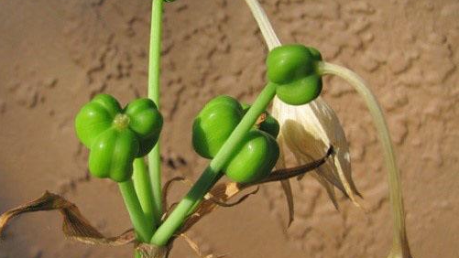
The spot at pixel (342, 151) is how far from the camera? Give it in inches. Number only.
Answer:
7.3
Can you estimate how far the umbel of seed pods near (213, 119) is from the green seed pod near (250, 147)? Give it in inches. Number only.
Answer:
0.4
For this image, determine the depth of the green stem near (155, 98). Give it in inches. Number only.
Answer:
7.1
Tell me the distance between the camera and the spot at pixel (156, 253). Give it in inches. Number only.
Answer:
6.7
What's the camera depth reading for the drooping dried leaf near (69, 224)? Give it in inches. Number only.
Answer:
7.0
